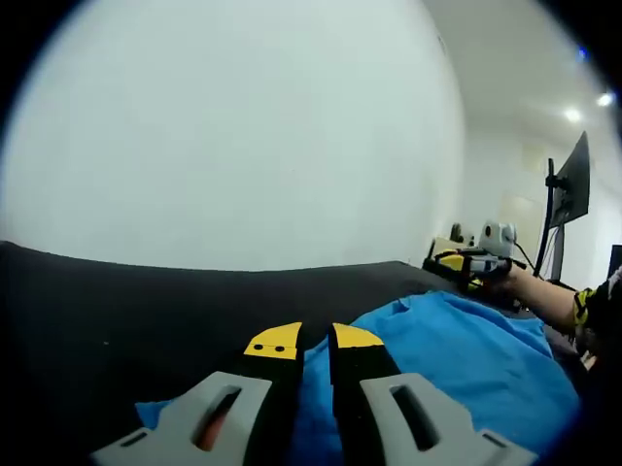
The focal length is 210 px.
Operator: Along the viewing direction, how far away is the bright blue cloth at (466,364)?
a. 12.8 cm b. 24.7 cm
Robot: a.
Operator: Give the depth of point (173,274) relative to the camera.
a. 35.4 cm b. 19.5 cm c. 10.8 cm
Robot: b.
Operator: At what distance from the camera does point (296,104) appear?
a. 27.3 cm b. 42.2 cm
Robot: a.
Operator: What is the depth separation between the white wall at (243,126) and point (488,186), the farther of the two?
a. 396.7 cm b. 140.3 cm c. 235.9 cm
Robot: b.
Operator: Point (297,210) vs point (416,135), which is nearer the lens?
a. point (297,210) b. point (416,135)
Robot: a.
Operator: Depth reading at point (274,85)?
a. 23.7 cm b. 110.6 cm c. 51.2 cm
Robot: a.
